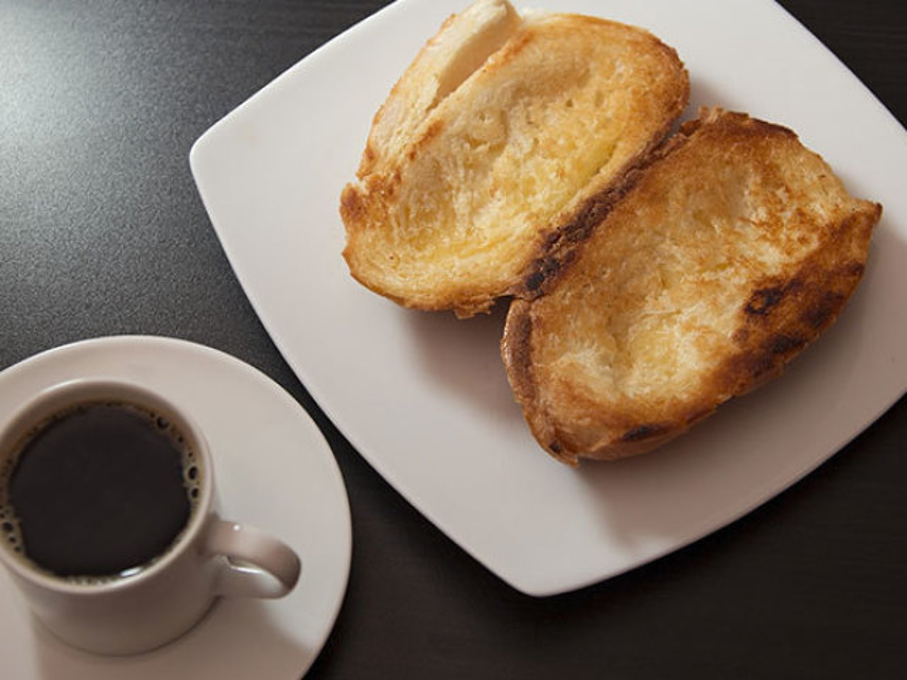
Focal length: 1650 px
farther one between the toasted bread half at 683,288 and the cup handle ... the toasted bread half
the point at 298,91 z distance from camera ... 56.6 centimetres
the point at 848,500 depth estimate ... 49.5 centimetres
the point at 705,567 depth ... 48.3 centimetres
the point at 678,279 range from camera ... 51.2 centimetres
the toasted bread half at 683,288–the cup handle at 251,561 distance ... 16.8 centimetres
